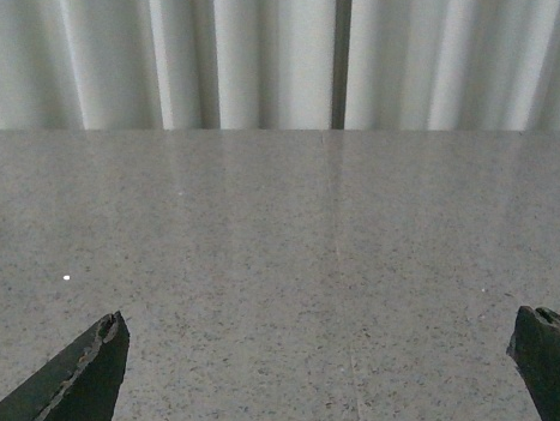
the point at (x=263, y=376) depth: 291 mm
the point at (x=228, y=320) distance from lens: 333 mm
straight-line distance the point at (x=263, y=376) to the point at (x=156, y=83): 526 mm
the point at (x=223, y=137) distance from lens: 639 mm
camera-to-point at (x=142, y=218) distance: 456 mm
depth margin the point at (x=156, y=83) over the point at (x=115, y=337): 604 mm
